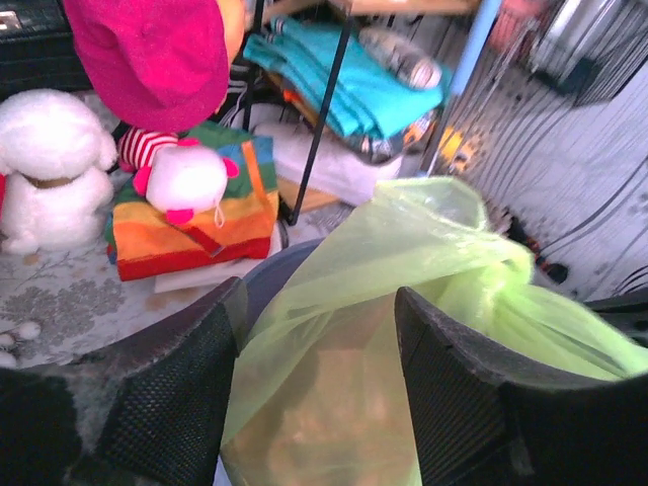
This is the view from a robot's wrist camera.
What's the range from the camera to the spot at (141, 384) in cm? 6.7 cm
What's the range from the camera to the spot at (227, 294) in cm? 12.6 cm
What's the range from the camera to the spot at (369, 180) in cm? 68.5 cm
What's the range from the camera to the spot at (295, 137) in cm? 71.9 cm
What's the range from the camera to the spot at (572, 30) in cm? 54.8 cm
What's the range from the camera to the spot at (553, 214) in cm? 80.3 cm
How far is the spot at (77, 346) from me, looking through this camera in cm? 48.9 cm
